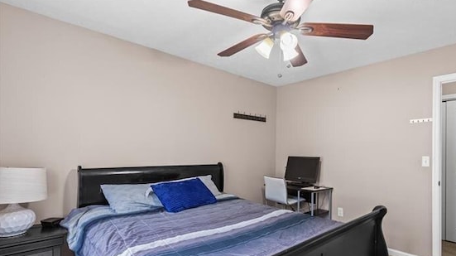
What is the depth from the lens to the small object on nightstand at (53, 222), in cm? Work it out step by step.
Opposite edges: (40, 221), (63, 218)
True size across the line of sight ≈ 20.0 cm
Apparent size = √((63 − 40)² + (221 − 218)²) = 23 px
Focal length ≈ 260 px
Distance = focal length × true size ÷ apparent size = 260 × 20.0 ÷ 23 = 226.1 cm
